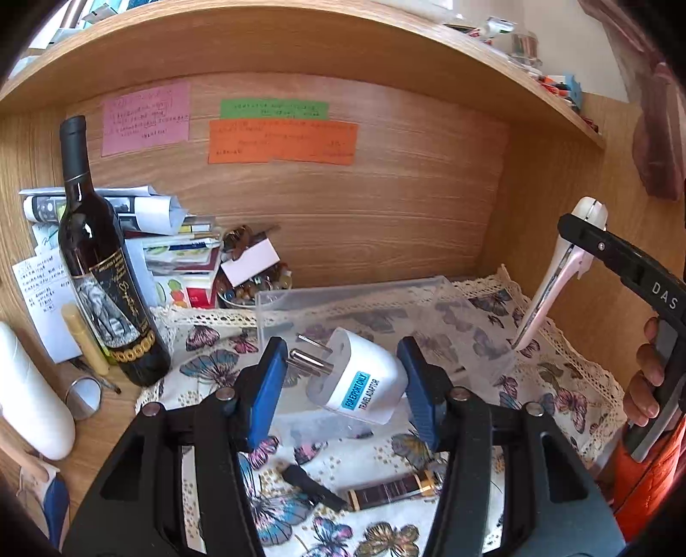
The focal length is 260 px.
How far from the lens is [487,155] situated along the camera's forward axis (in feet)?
1.340

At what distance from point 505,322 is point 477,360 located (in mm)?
129

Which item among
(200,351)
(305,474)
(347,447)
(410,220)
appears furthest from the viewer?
(410,220)

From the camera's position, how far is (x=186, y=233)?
0.906 ft

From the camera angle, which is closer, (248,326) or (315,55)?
(315,55)

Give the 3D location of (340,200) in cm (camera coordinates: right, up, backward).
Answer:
(-0.5, 11.7, -39.3)

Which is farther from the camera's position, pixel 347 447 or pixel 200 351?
pixel 200 351

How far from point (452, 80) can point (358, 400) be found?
11.93 inches

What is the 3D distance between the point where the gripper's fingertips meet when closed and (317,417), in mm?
82

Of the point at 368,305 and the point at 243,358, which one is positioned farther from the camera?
the point at 368,305

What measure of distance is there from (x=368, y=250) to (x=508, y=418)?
0.401 metres

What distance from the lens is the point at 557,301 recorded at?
1.121ft

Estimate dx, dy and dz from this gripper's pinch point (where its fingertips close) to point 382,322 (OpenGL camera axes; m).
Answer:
(0.057, -0.031, -0.247)

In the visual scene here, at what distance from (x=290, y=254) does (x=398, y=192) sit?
20.3 cm

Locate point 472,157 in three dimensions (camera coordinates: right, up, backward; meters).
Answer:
(0.236, 0.219, -0.405)

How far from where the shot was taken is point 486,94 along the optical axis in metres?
0.220

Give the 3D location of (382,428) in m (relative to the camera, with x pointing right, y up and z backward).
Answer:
(0.039, -0.153, -0.233)

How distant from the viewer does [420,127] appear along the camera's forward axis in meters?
0.356

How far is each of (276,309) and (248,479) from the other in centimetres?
21.1

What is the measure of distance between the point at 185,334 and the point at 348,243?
0.288m

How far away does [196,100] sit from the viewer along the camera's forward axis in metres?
0.247

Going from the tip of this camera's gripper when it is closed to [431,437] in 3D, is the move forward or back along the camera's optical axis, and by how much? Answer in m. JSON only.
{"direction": "back", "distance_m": 0.064}

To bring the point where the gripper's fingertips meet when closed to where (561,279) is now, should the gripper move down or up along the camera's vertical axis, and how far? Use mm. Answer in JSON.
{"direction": "up", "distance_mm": 32}

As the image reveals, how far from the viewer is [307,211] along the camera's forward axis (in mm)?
386

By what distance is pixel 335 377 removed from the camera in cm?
9.4

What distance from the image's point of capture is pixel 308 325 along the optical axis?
35.5cm

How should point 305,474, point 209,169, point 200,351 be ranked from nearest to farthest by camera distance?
point 305,474 < point 200,351 < point 209,169
